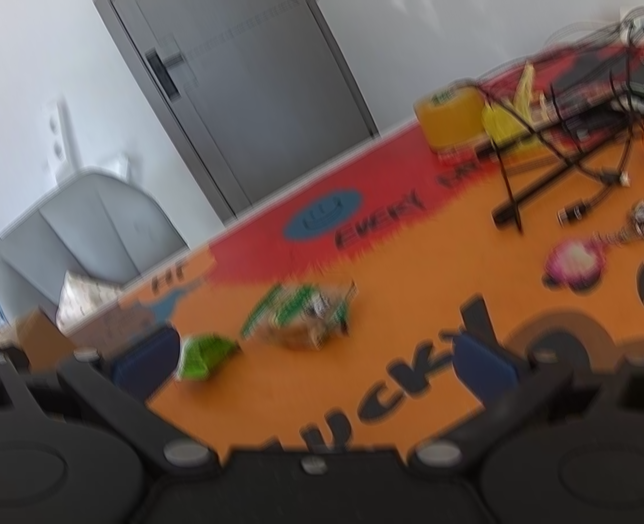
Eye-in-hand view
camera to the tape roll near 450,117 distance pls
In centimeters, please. 42.8
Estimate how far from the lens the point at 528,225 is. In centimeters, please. 29.3
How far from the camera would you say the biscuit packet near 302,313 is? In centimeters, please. 30.1
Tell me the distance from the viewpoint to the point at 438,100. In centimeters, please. 44.7
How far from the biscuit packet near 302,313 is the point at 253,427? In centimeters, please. 8.7
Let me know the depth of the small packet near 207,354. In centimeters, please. 31.3
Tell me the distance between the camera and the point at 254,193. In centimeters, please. 198.1
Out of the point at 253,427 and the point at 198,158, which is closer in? point at 253,427
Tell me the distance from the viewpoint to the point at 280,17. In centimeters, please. 167.2
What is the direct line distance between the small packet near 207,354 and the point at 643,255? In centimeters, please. 31.1
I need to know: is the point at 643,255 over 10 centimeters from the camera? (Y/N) Y
